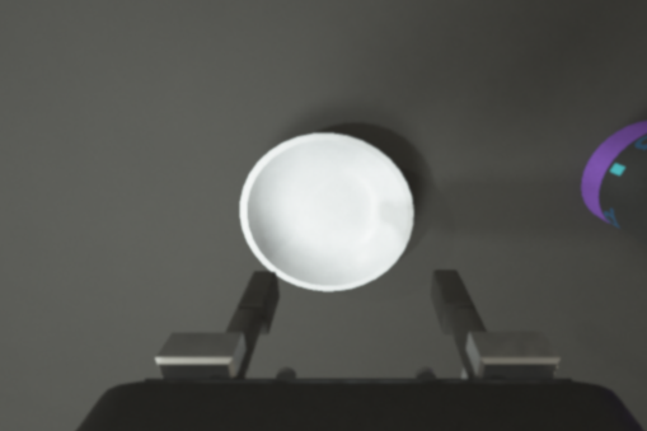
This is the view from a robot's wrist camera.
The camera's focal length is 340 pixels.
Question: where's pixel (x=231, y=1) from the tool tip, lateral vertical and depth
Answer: left 5.9 cm / up 10.5 cm / forward 7.9 cm

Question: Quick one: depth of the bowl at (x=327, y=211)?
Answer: 20.4 cm

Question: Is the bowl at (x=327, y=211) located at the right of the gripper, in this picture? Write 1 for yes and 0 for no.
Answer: 0

